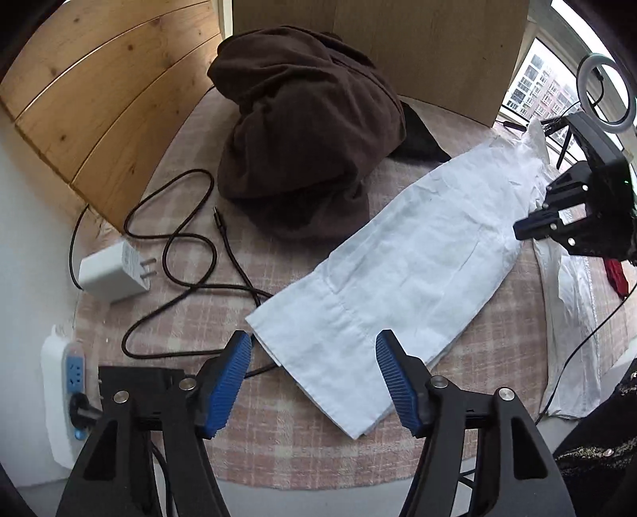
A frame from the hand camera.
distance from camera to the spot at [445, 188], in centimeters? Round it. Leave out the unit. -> 24
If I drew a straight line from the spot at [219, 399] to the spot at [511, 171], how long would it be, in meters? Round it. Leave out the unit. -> 0.47
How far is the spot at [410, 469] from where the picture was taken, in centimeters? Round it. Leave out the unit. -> 15
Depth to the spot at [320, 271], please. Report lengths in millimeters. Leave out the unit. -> 192
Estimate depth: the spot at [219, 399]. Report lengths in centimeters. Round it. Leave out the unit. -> 7
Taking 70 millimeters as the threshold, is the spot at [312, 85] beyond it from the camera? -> yes
